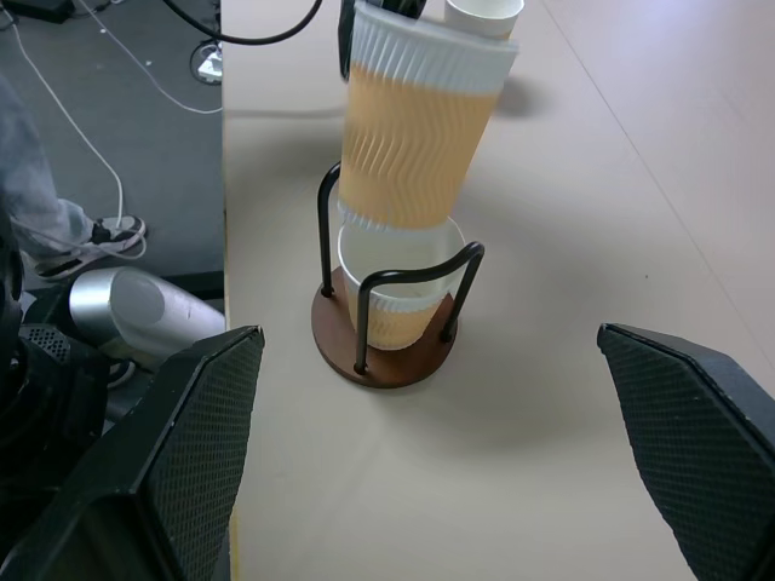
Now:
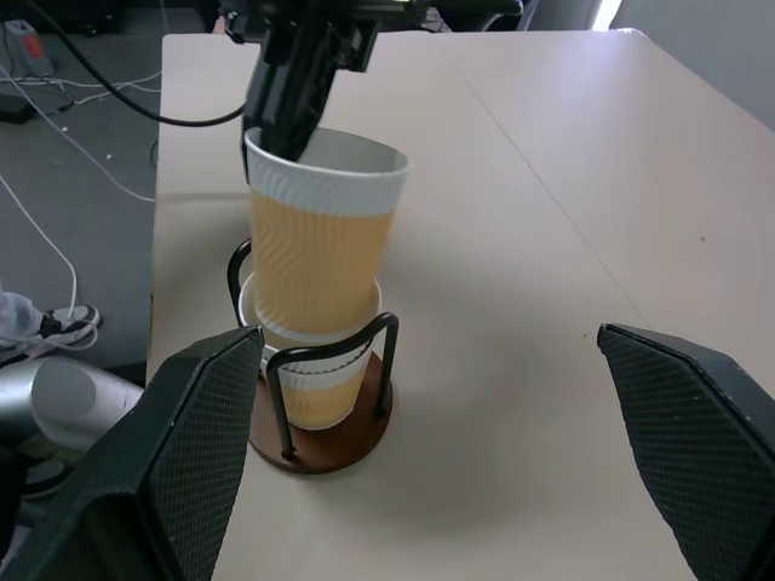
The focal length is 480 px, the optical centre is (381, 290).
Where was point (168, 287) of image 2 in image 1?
[240, 205]
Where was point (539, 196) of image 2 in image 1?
[609, 129]
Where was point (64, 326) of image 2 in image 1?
[113, 235]
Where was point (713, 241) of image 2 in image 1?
out of view
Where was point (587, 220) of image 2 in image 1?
[658, 158]
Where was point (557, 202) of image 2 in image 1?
[628, 137]
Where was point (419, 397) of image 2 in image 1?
[481, 326]
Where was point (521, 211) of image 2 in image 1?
[590, 144]
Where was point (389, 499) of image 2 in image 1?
[451, 416]
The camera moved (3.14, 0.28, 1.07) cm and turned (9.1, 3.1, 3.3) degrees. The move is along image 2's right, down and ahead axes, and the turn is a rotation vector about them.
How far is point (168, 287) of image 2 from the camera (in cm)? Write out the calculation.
In image 1: (240, 205)
Lens distortion: small
Without the rotation = (240, 205) rotated by (-9.1, -3.1, -3.3) degrees = (211, 290)
Shift in x = 211 - 168 = 43 px
Pixels from centre = 211 - 381 = -170 px
Depth = (focal length × move right - pixels from centre × move ahead) / shift = (480 × 3.14 - (-170) × 1.07) / 43 = (1507.2 - (-181.9)) / 43 = 1689.1 / 43 = 39.3 cm
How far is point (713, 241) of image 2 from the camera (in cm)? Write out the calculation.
In image 1: out of view, so can't triangulate
Depth by eye ≈ 49.4 cm
